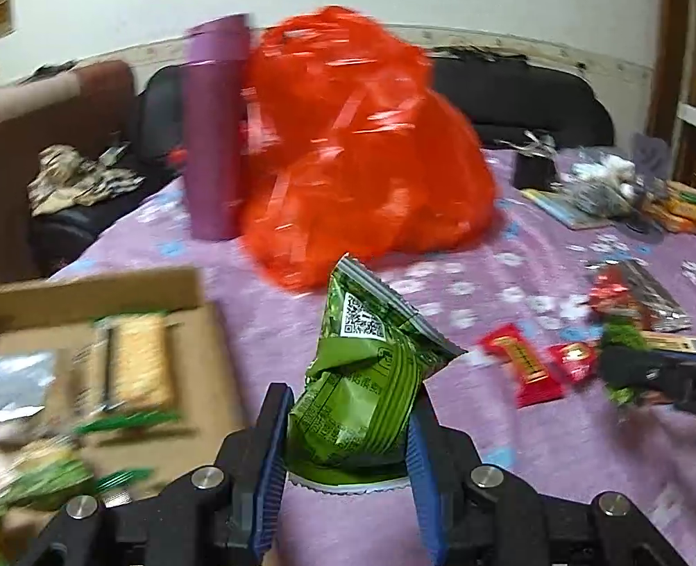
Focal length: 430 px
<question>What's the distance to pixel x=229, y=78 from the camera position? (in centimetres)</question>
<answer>35.8 centimetres.</answer>
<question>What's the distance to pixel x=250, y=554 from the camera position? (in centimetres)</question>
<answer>6.5 centimetres.</answer>
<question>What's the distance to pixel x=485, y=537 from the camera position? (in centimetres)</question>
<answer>6.5 centimetres.</answer>
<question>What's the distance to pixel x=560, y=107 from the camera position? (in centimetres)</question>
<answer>138.0 centimetres.</answer>
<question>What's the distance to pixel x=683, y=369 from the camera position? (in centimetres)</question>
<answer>12.9 centimetres.</answer>
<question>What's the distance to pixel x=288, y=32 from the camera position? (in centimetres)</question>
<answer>34.9 centimetres.</answer>
